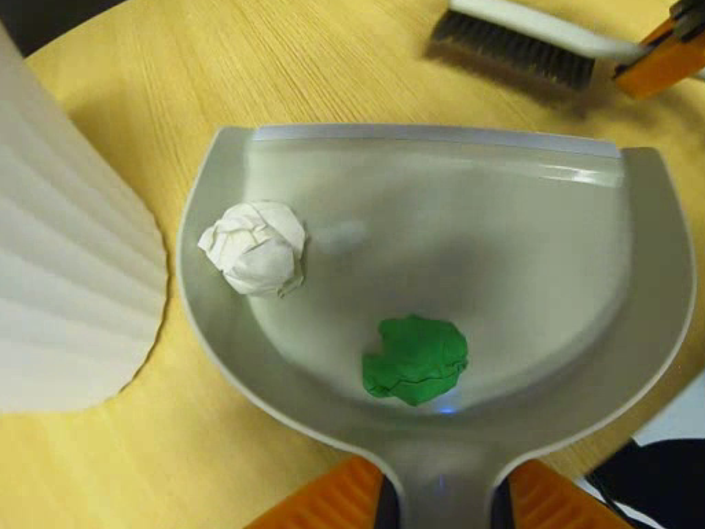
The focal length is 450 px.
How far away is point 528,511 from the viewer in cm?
8.7

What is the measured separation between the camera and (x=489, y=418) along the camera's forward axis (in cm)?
13.6

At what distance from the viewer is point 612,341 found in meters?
0.137

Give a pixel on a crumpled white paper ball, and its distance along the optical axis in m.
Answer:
(257, 246), 0.155 m

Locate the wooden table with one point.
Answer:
(330, 4)

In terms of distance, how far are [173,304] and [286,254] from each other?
111 mm

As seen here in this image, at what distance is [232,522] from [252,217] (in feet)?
0.586

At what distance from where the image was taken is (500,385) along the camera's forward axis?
0.475ft

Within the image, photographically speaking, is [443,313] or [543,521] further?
[443,313]

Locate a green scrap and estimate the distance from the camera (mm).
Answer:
(415,359), 147 mm

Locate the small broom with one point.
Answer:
[522,39]

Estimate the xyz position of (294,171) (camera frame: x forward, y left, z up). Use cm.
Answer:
(17.9, 2.5, 4.4)

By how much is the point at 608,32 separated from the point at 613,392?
1.188ft

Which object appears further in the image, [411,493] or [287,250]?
[287,250]

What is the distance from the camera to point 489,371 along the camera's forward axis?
0.148 meters

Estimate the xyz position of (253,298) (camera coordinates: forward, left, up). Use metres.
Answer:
(0.167, 0.039, -0.015)

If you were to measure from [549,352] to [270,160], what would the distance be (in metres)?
0.142

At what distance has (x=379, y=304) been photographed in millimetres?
163

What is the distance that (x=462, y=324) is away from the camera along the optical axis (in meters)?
0.155

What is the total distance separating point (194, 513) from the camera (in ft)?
0.640

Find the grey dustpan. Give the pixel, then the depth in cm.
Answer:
(522, 224), 16.0 cm

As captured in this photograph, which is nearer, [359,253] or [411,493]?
[411,493]
